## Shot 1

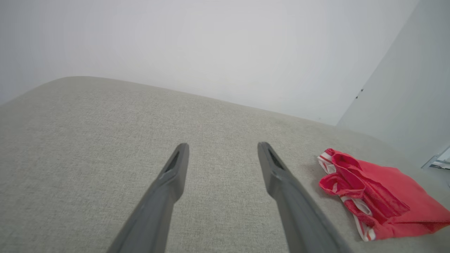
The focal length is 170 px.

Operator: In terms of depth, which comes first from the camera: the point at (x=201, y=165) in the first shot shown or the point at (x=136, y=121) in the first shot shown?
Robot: point at (x=201, y=165) in the first shot shown
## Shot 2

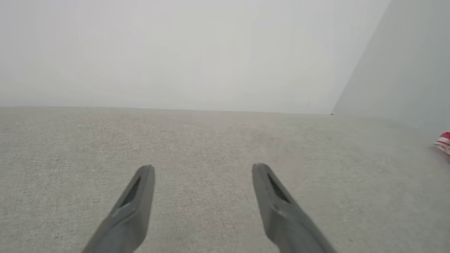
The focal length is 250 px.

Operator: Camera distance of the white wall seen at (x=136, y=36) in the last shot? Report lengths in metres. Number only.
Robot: 0.452
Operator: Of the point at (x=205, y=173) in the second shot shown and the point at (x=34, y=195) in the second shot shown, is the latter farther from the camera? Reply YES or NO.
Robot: NO
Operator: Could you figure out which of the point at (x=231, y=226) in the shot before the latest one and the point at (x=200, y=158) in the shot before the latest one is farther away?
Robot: point at (x=200, y=158) in the shot before the latest one
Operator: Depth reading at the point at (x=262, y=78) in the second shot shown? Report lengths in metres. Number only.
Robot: 0.623
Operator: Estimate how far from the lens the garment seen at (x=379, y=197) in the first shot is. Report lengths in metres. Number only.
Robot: 0.223
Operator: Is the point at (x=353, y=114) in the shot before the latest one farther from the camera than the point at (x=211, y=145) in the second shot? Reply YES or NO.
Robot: YES
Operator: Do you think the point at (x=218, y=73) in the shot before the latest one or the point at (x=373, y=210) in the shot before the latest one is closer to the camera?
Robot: point at (x=373, y=210) in the shot before the latest one
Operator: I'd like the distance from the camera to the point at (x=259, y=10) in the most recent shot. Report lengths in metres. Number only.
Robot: 0.526
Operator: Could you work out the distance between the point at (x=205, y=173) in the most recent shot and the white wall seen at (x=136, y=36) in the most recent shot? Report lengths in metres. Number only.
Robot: 0.327
